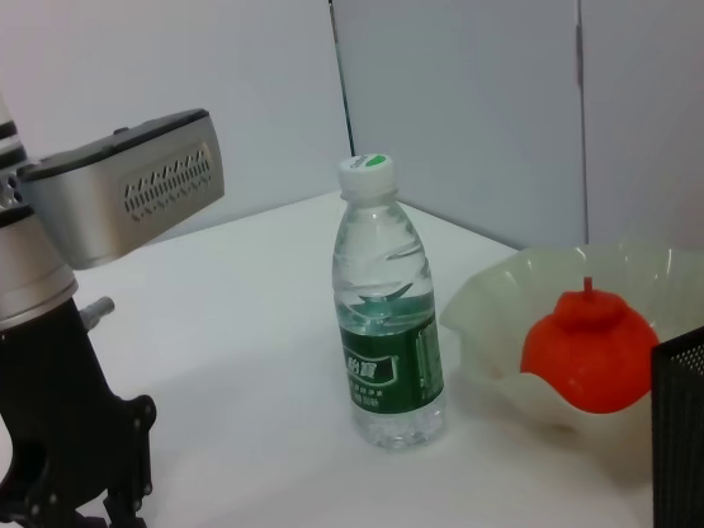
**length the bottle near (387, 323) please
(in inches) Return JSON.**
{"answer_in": 7.1}

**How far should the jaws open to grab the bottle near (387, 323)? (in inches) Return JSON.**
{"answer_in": 2.3}

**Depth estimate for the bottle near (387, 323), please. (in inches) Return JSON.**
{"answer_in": 17.4}

